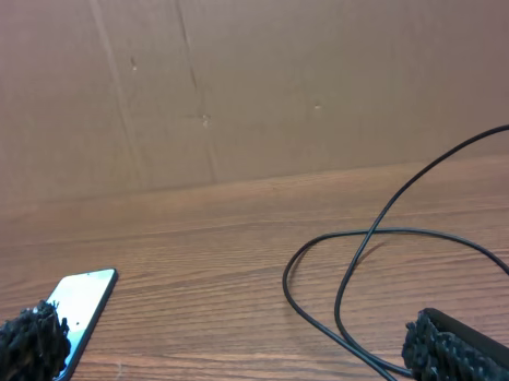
Operator: Fingertips to the phone: how far?
Robot: Around 37.9 centimeters, I'd say.
